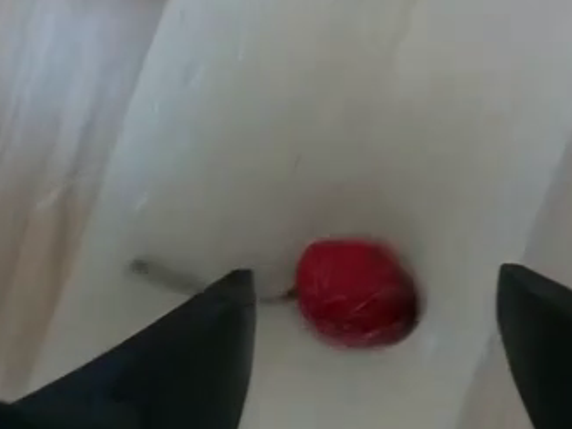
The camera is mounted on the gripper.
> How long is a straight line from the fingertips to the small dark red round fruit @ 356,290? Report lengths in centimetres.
0.6
